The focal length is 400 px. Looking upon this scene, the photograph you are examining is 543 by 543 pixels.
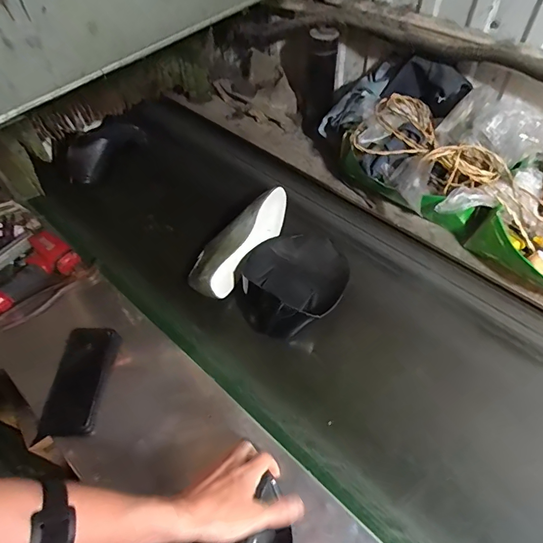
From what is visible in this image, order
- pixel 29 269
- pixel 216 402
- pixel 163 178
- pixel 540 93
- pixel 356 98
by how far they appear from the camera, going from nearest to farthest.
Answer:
pixel 216 402, pixel 540 93, pixel 29 269, pixel 356 98, pixel 163 178

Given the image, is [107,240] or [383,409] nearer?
[383,409]

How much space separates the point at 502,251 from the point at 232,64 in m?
1.411

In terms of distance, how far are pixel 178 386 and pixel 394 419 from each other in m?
0.341

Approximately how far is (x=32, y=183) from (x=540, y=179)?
43.20 inches

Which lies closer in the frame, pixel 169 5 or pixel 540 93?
pixel 169 5

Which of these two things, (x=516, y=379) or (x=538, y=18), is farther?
(x=516, y=379)

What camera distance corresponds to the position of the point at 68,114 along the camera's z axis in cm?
118.2

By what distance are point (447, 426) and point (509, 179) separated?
17.39 inches

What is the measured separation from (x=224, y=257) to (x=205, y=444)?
1.050ft

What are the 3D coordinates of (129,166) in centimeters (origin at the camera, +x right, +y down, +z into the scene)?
(-35.2, -26.0, 99.6)

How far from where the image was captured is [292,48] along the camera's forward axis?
3.618 ft

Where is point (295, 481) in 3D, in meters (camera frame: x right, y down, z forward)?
(0.033, 0.285, 0.547)

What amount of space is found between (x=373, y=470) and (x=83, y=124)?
126.9 centimetres

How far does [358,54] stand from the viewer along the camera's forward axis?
3.132 feet

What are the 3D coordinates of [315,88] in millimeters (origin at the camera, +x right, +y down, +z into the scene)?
(116, -485, 1069)

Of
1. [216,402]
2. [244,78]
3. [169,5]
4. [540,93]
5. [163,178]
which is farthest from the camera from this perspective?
[244,78]

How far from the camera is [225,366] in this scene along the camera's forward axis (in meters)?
0.718

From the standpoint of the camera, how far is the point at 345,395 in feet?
2.095

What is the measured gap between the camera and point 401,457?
0.595 metres

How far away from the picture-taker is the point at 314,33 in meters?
0.962

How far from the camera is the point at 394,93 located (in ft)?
2.677

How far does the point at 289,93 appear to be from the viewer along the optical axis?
1173mm
